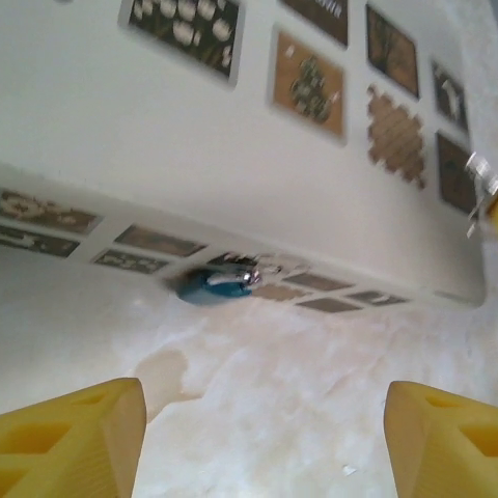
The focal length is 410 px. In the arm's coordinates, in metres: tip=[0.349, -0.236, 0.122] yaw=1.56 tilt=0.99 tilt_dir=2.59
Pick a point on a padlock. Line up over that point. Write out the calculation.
Padlock: pixel (215, 285)
Where the gripper would land: (229, 400)
Error right in the image: about 0.024 m, after correcting for the viewing angle (in raw pixels, the point is left of the landing spot)
Error up in the image: about 0.044 m
Image right, in the arm's axes = (cos(yaw), sin(yaw)) = (cos(1.56), sin(1.56)) = (0.011, 1.000)
Image up, in the arm's axes = (-sin(yaw), cos(yaw)) = (-1.000, 0.011)
Move = error right * image right + error up * image up = 0.024 * (0.011, 1.000) + 0.044 * (-1.000, 0.011) = (-0.044, 0.024) m
Target = tip + move = (0.349, -0.236) + (-0.044, 0.024) = (0.305, -0.212) m
Distance to move = sqrt((-0.044)^2 + 0.024^2) = 0.050 m
Lined up before moving (within 0.02 m)? 0.050 >= 0.02, so no
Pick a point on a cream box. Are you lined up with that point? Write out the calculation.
Cream box: pixel (145, 125)
Where the gripper would land: (229, 400)
Error right in the image: about -0.032 m
Error up in the image: about 0.069 m
Image right, in the arm's axes = (cos(yaw), sin(yaw)) = (cos(1.56), sin(1.56)) = (0.011, 1.000)
Image up, in the arm's axes = (-sin(yaw), cos(yaw)) = (-1.000, 0.011)
Move = error right * image right + error up * image up = -0.032 * (0.011, 1.000) + 0.069 * (-1.000, 0.011) = (-0.069, -0.031) m
Target = tip + move = (0.349, -0.236) + (-0.069, -0.031) = (0.280, -0.267) m
Distance to move = sqrt((-0.069)^2 + (-0.031)^2) = 0.076 m
Lined up (within 0.02 m)? 0.076 >= 0.02, so no
